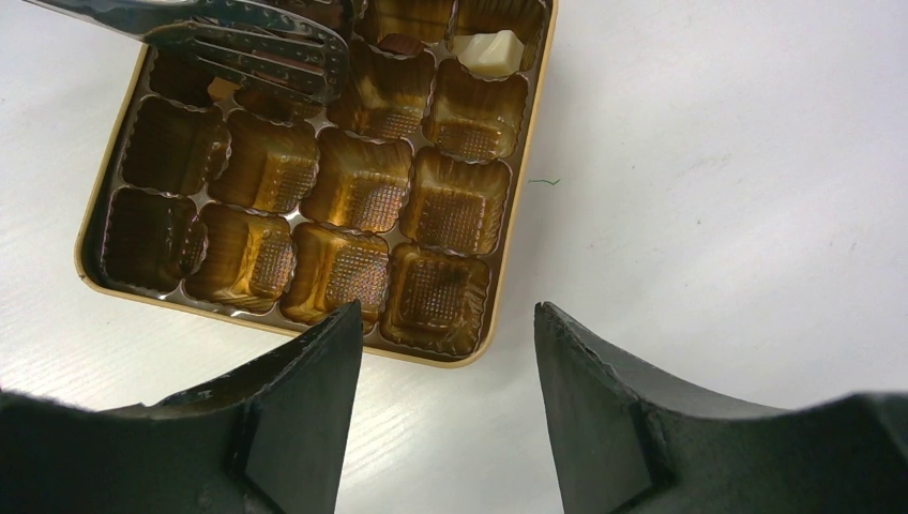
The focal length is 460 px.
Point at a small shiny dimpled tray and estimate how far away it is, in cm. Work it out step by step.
Pixel: (222, 222)
Edge pixels: (124, 103), (520, 188)
Apparent size = √((520 − 124)² + (188 − 103)²) = 405 px
Actual size ≈ 17.9 cm
Depth = focal length × actual size / apparent size = 460 × 17.9 / 405 = 20.3 cm
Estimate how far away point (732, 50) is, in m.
0.26
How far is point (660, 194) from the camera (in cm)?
24.7
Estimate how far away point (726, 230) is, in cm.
24.3
